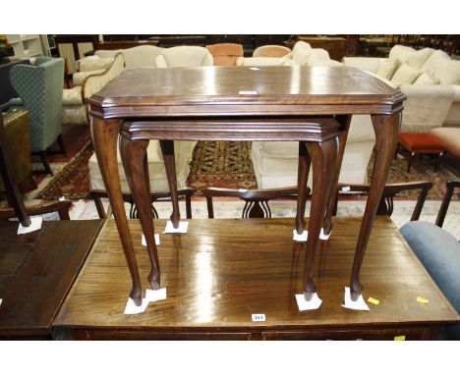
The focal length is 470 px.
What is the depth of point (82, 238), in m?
1.246
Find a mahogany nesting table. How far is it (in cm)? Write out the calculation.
Location: (242, 120)
Endpoints: (94, 137), (395, 134)
Size in pixels = sqrt((395 - 94)^2 + (137 - 134)^2) = 301 px
Physical size ≈ 58.8 cm
Distance from the camera = focal length * physical size / size in pixels = 470 * 58.8 / 301 = 91.8 cm
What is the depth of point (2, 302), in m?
1.069
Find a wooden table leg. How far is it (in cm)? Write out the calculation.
Location: (114, 191)
Endpoints: (100, 119), (138, 305)
Size in pixels = sqrt((138 - 100)^2 + (305 - 119)^2) = 190 px
Physical size ≈ 37.9 cm
Distance from the camera = focal length * physical size / size in pixels = 470 * 37.9 / 190 = 93.8 cm
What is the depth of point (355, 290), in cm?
104.6
